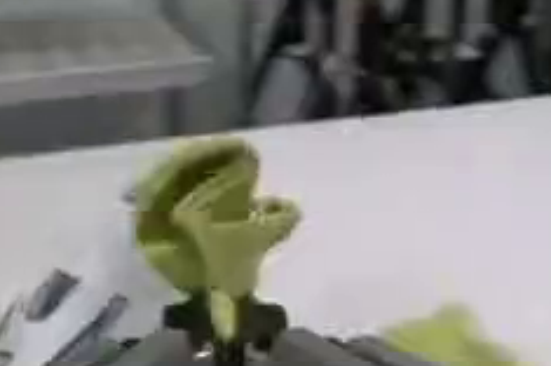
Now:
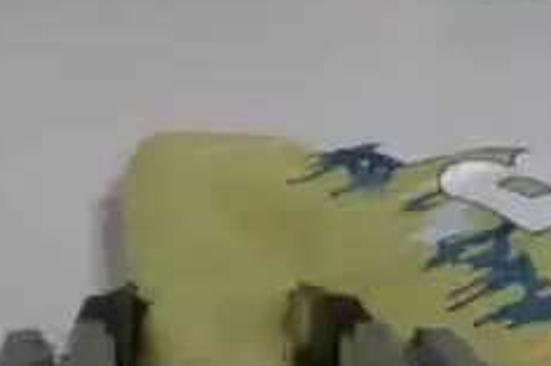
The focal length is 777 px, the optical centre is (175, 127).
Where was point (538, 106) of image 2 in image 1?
[347, 260]
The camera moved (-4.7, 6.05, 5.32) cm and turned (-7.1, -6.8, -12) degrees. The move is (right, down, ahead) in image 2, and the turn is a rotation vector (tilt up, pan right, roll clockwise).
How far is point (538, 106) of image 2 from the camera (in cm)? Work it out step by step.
In image 1: (347, 260)
Lens distortion: small
Corrected for the turn = (347, 260) rotated by (7.1, 6.8, 12) degrees = (420, 209)
Disparity in x = 420 - 538 = -118 px
Pixels from centre = 420 - 175 = 245 px
Depth = (focal length × move right - pixels from centre × move ahead) / disparity = (777 × (-4.7) - 245 × 5.32) / (-118) = (-3651.9 - 1303.4) / (-118) = -4955.3 / (-118) = 42.0 cm
